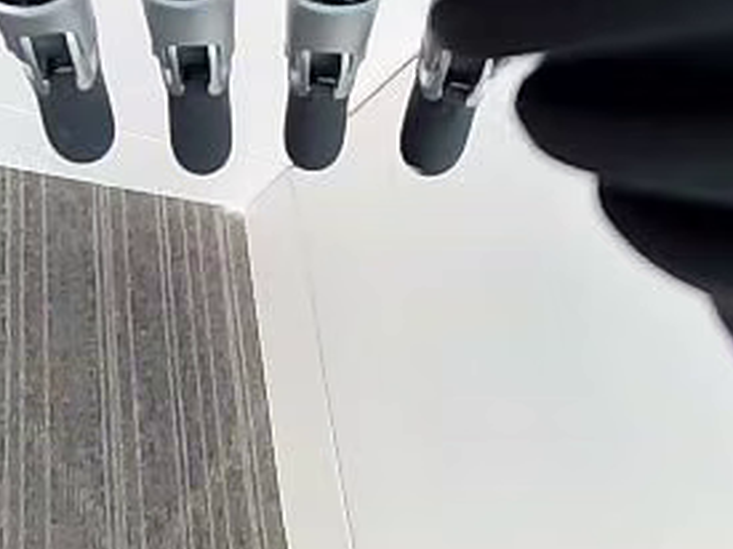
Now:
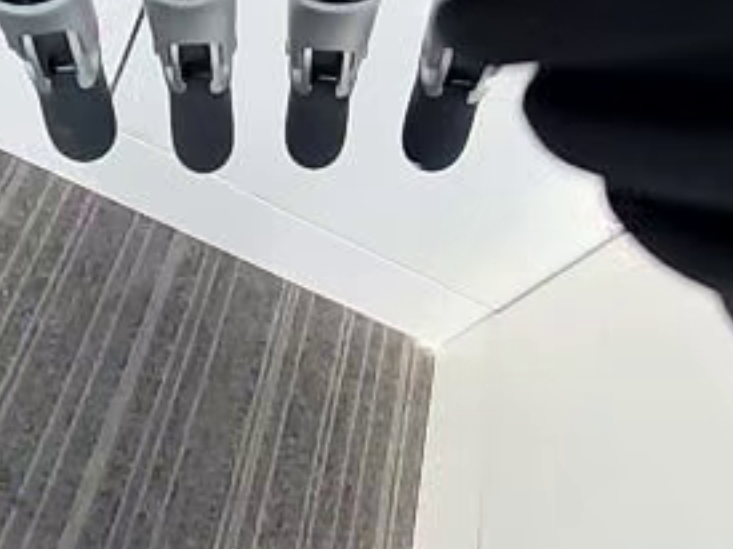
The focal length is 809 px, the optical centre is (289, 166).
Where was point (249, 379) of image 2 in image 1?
[87, 289]
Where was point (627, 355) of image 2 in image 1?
[422, 193]
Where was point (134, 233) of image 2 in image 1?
out of view
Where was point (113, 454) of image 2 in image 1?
out of view
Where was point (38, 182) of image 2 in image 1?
out of view
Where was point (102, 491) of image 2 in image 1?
out of view
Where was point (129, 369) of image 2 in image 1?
out of view
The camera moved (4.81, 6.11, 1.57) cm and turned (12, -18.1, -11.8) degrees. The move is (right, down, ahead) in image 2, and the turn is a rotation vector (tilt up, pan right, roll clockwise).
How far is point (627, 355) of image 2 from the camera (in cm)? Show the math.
Same point in image 1: (422, 193)
Lens distortion: small
Without the rotation = (422, 193) rotated by (-12, 18.1, 11.8) degrees = (689, 440)
Shift in y = 440 - 355 = 85 px
Pixels from centre = 440 - 166 = 274 px
Depth = (focal length * move down - pixels from centre * move ahead) / shift = (809 * 6.11 - 274 * 1.57) / 85 = (4942.99 - 430.18) / 85 = 4512.81 / 85 = 53.1 cm
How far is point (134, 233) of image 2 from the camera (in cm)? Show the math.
Same point in image 1: out of view, so can't triangulate
Depth by eye: about 69.5 cm
